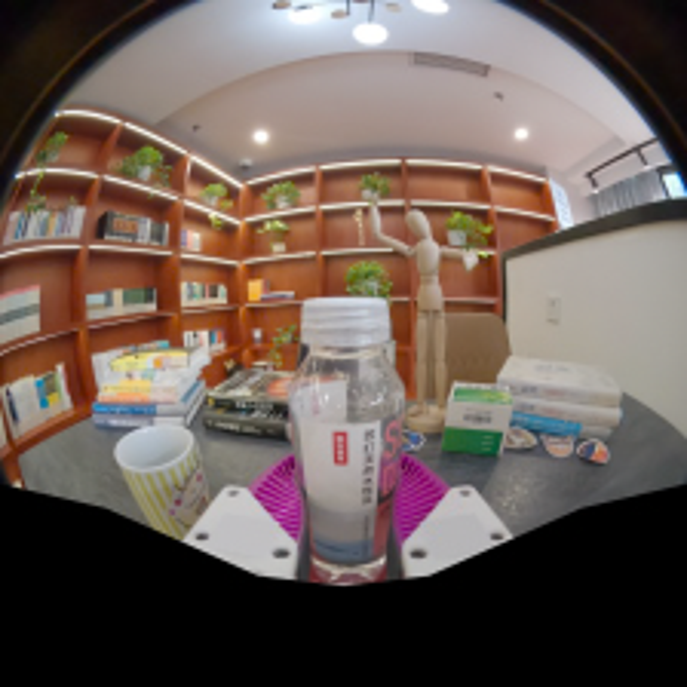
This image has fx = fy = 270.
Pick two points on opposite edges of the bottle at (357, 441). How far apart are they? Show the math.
True span: about 4.3 cm
Opposite edges: (292, 441), (400, 441)
Apparent span = 400 - 292 = 108 px
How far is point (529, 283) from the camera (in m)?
0.891
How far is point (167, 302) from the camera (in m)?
1.624
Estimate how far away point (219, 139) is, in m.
1.576
